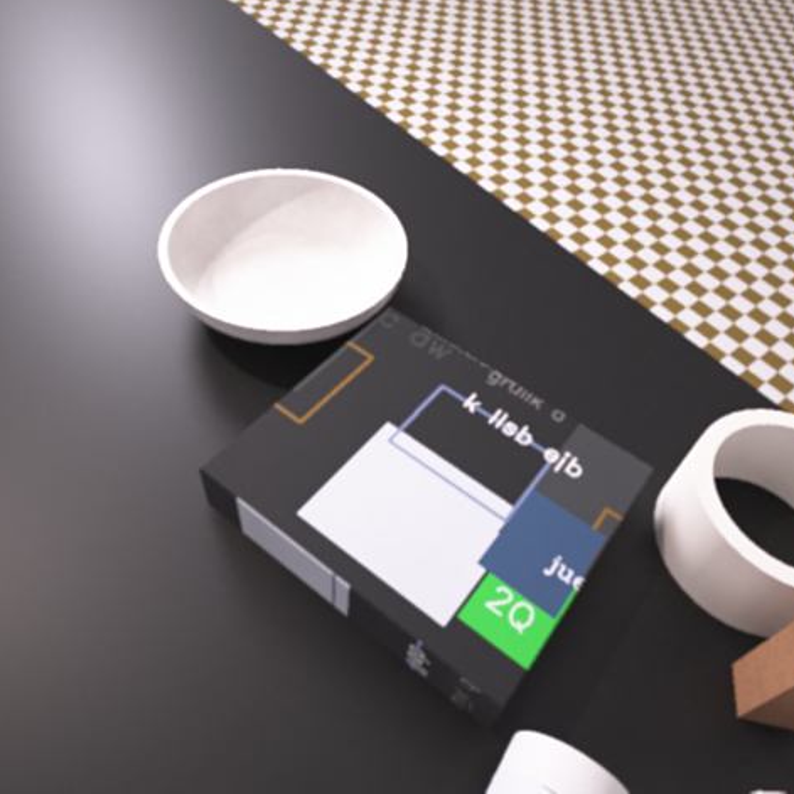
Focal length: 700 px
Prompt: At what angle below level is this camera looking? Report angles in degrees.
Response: Around 52°.

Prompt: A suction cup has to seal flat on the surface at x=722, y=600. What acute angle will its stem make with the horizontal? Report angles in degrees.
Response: Around 0°.

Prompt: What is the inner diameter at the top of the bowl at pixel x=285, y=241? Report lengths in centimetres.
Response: Around 12.9 cm.

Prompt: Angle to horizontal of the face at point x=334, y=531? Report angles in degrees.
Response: Around 0°.

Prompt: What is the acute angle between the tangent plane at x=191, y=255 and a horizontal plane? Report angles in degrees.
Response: Around 45°.

